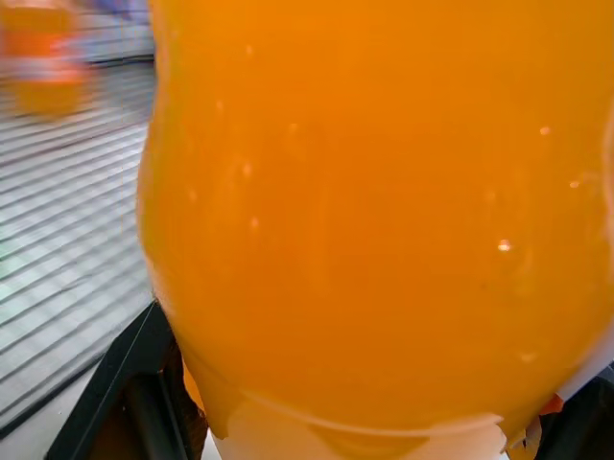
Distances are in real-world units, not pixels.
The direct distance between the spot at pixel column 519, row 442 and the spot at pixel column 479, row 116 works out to 6.0 centimetres.
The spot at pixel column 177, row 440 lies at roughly 6.8 centimetres from the camera.
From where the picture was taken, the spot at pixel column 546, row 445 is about 6.5 centimetres away.
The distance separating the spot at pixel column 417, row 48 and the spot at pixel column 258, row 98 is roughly 2.0 centimetres.
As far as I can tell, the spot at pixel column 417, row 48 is 4.3 centimetres from the camera.
